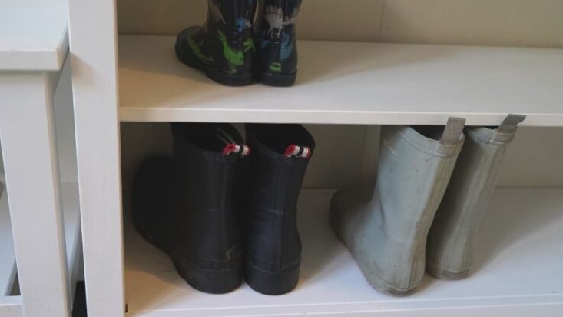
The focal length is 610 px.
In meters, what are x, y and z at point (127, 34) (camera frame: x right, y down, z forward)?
(-0.24, -0.19, 0.95)

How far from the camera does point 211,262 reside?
2.68ft

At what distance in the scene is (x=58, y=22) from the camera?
66cm

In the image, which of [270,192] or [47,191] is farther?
[270,192]

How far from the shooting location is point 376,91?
81cm

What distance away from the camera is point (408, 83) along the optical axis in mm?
852

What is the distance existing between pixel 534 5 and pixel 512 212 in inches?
14.3

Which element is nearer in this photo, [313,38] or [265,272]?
[265,272]

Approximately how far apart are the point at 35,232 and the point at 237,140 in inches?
10.5

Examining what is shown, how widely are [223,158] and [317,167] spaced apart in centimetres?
41

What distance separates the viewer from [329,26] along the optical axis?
1.01m

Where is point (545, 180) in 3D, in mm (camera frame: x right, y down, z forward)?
(525, 44, 1243)

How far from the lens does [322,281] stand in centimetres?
88

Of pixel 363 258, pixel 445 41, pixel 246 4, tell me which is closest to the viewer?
pixel 246 4

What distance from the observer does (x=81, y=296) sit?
102 cm

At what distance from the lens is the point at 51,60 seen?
0.59 m

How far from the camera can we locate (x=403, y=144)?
0.78 meters

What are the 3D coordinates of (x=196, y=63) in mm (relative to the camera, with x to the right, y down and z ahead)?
(-113, -126, 815)

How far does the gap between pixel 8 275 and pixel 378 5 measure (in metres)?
0.69

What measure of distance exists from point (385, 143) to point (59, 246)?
1.43 ft

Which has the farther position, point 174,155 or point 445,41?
point 445,41

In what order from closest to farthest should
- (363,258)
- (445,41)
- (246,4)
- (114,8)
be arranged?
1. (114,8)
2. (246,4)
3. (363,258)
4. (445,41)

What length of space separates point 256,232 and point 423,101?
28 centimetres
